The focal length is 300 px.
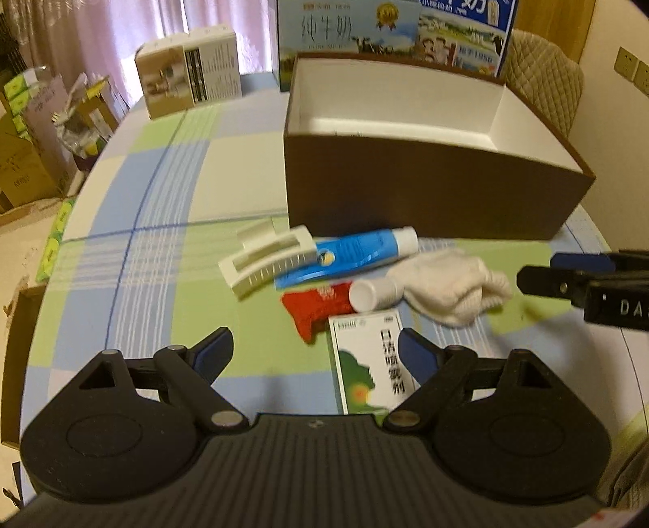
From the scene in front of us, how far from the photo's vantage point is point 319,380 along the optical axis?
22.5 centimetres

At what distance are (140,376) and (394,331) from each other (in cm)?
17.8

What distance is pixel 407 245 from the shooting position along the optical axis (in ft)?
0.91

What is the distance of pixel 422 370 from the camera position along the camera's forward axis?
0.11 meters

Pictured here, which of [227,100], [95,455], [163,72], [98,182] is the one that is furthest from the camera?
[227,100]

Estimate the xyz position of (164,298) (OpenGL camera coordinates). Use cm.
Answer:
(-14.6, -3.7, -26.3)

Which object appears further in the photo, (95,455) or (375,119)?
(375,119)

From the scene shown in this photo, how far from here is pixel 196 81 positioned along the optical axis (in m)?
0.44

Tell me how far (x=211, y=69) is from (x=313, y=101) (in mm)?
201

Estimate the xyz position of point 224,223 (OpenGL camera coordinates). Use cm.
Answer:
(-10.2, 3.8, -32.0)

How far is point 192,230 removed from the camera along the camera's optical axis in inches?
12.34

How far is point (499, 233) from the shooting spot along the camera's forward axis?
0.997ft

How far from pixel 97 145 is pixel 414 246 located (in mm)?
1039

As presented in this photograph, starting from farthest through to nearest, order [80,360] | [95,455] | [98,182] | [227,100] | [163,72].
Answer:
1. [227,100]
2. [163,72]
3. [98,182]
4. [80,360]
5. [95,455]

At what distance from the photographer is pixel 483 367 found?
83 millimetres

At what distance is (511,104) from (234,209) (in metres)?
0.45

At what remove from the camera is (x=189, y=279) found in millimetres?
277

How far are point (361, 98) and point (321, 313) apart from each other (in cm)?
34.4

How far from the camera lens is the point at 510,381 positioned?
0.07 m

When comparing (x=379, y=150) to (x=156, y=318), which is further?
(x=156, y=318)

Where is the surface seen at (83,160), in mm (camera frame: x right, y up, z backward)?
(-828, 350, -798)

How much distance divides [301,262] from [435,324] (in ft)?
0.44

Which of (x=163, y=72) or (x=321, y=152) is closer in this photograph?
(x=321, y=152)
